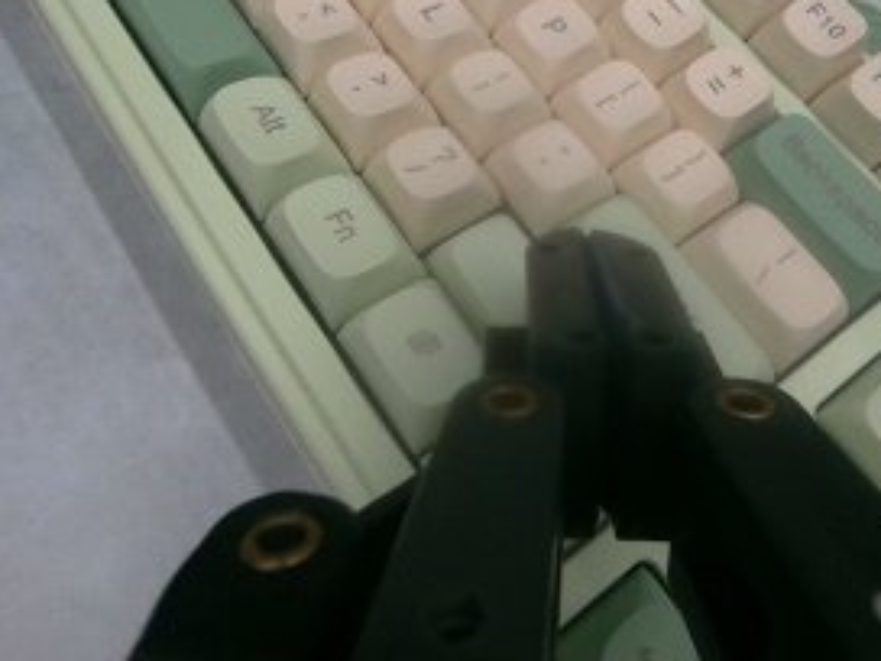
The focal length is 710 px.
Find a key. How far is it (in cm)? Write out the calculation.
Location: (555, 176)
Opposite edges: (521, 133), (577, 216)
Size in the image = √((577 - 521)² + (216 - 133)²) = 100 px
True size ≈ 1.8 cm
Depth = focal length × true size / size in the image = 710 × 1.8 / 100 = 12.8 cm
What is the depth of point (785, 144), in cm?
12.8
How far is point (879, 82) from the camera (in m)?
0.135
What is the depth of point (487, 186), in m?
0.119
